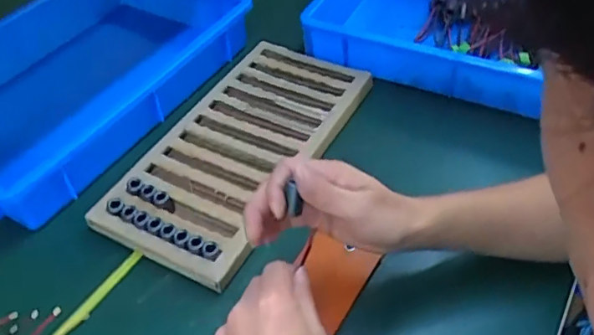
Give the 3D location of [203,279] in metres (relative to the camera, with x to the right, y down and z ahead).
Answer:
(-0.091, 0.109, 0.528)

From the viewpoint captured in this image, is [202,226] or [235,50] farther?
[235,50]

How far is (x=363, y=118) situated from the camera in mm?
682

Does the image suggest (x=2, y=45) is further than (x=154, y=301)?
Yes

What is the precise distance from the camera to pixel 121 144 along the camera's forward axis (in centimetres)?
63.7

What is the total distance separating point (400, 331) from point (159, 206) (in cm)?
27.5

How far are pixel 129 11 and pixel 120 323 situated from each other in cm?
50.1

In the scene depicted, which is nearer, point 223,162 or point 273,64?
point 223,162

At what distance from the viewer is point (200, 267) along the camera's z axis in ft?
1.730

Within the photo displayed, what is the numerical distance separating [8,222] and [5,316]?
10.9 cm

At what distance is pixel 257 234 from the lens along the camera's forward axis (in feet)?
1.418

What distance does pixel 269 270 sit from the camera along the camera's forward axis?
0.406 metres

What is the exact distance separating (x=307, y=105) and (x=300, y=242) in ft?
0.699

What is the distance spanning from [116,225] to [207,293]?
121 millimetres

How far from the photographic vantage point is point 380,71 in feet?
2.321

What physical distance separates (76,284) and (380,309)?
300 mm

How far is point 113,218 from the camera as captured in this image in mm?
559

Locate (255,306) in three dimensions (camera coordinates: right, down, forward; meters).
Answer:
(-0.029, 0.095, 0.371)

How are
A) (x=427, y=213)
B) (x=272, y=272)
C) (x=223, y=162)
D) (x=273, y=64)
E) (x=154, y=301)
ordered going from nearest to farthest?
(x=272, y=272) → (x=427, y=213) → (x=154, y=301) → (x=223, y=162) → (x=273, y=64)

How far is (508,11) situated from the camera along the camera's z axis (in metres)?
0.753

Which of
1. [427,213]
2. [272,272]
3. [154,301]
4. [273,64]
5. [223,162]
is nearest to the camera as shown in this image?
[272,272]

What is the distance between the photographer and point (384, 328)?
0.502 metres

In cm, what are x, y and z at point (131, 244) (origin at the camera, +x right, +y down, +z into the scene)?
(-17.1, 8.0, 55.7)
